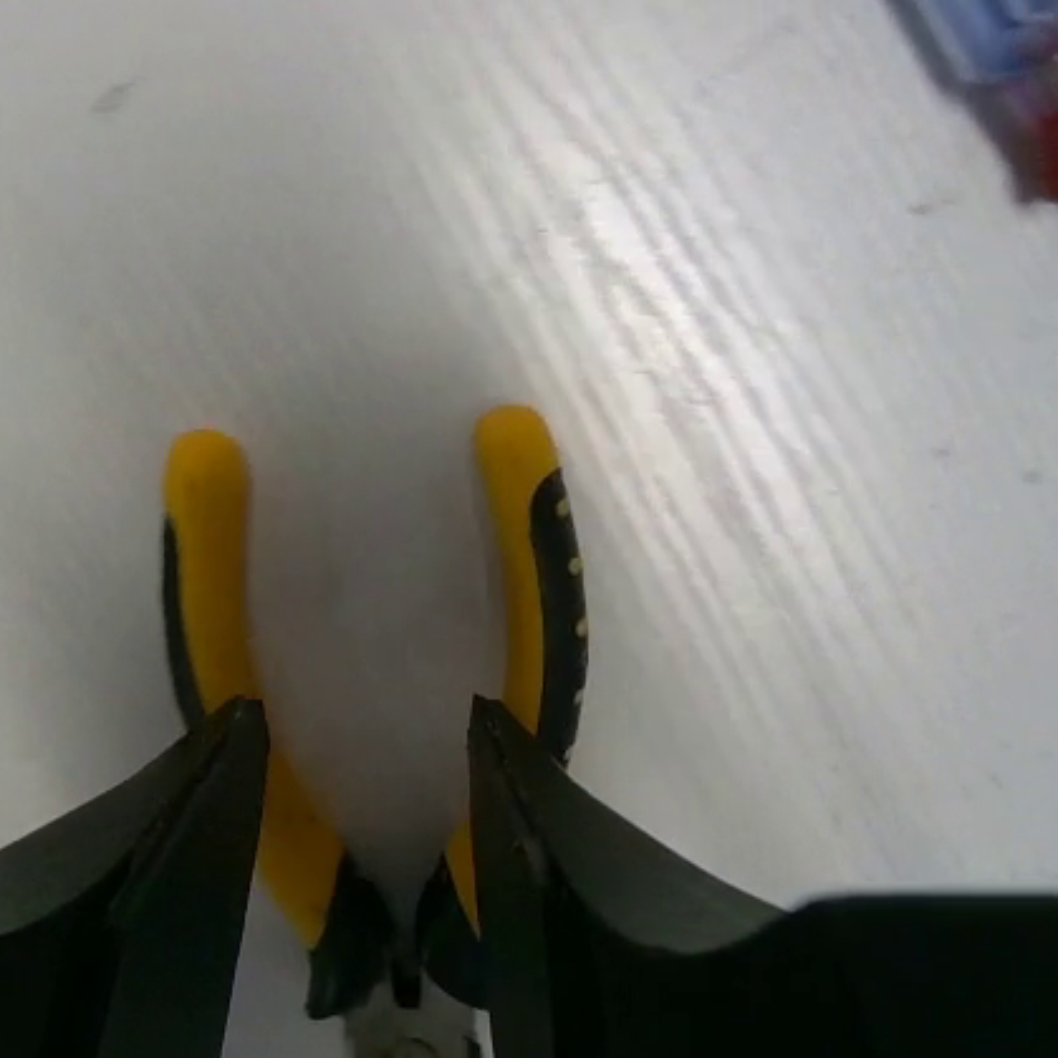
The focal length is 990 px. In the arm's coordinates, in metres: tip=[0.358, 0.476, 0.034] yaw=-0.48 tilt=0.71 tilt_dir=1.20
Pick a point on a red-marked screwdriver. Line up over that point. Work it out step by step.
Red-marked screwdriver: pixel (1039, 49)
Going straight down, the gripper lands at: (376, 699)
Gap right in the image ≈ 0.090 m
Gap up in the image ≈ 0.094 m
Image right, in the arm's axes = (cos(yaw), sin(yaw)) = (cos(-0.48), sin(-0.48)) = (0.887, -0.462)
Image up, in the arm's axes = (-sin(yaw), cos(yaw)) = (0.462, 0.887)
Move = gap right · image right + gap up · image up = 0.090 · (0.887, -0.462) + 0.094 · (0.462, 0.887) = (0.123, 0.042) m
Target = tip + move = (0.358, 0.476) + (0.123, 0.042) = (0.481, 0.518) m
Length of the move = √(0.123² + 0.042²) = 0.130 m
Lined up before the move (within 0.02 m)? 0.130 ≥ 0.02, so no
